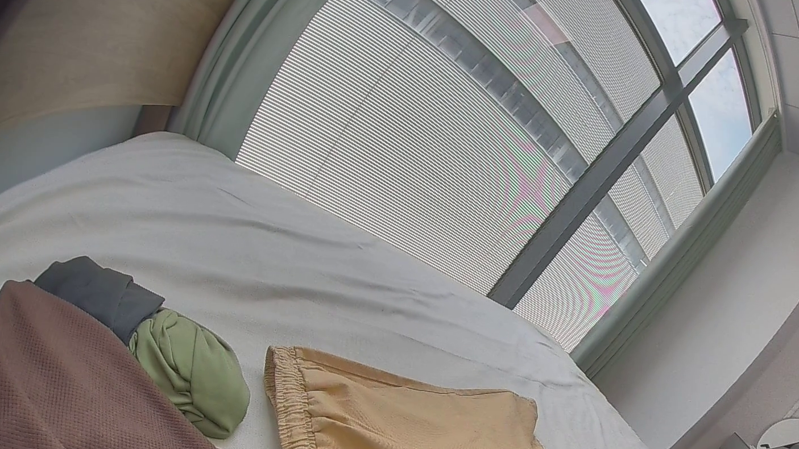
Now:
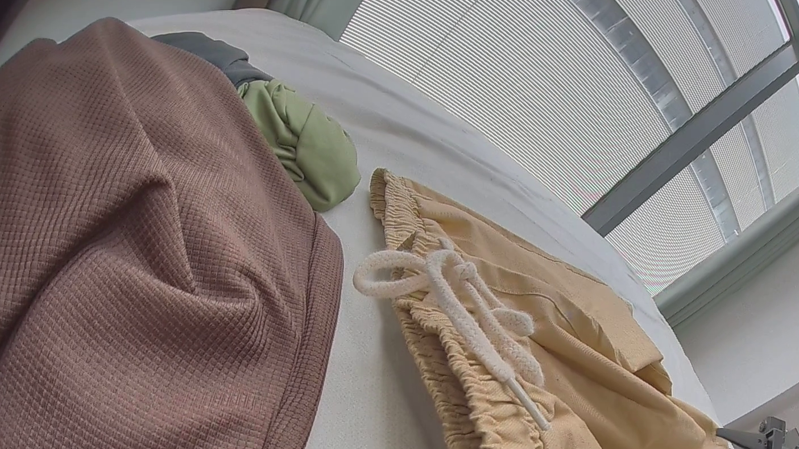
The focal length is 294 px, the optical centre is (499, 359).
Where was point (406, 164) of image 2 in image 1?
[295, 332]
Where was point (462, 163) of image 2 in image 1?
[351, 304]
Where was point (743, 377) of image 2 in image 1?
[672, 403]
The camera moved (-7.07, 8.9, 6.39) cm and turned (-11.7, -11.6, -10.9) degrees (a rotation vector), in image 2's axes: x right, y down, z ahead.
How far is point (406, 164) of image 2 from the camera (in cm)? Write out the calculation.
Match in image 1: (295, 332)
Lens distortion: too large to triangulate
Depth by eye ≈ 29.8 cm
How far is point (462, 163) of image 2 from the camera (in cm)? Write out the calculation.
Match in image 1: (351, 304)
Lens distortion: too large to triangulate
Depth by eye ≈ 43.5 cm
